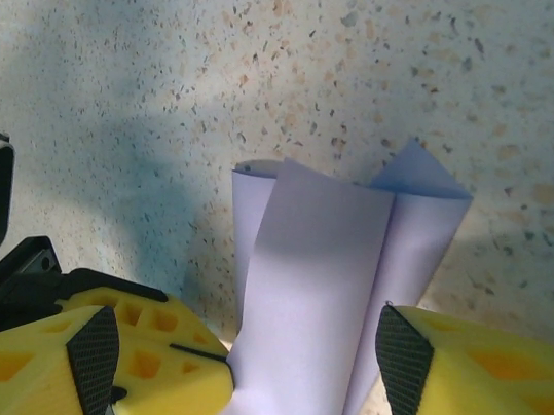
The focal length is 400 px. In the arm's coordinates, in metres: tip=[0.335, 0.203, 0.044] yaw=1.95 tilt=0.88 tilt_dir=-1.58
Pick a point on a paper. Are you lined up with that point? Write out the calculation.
Paper: at (322, 274)
Going straight down, the gripper lands at: (307, 296)
Offset right in the image ≈ 0.004 m
Offset up in the image ≈ 0.006 m
Image right, in the arm's axes = (cos(yaw), sin(yaw)) = (cos(1.95), sin(1.95)) = (-0.370, 0.929)
Image up, in the arm's axes = (-sin(yaw), cos(yaw)) = (-0.929, -0.370)
Move = offset right × image right + offset up × image up = 0.004 × (-0.370, 0.929) + 0.006 × (-0.929, -0.370) = (-0.007, 0.001) m
Goal = tip + move = (0.335, 0.203) + (-0.007, 0.001) = (0.328, 0.204) m
Distance to move = √((-0.007)² + 0.001²) = 0.007 m
Lined up (within 0.02 m)? 0.007 < 0.02, so yes
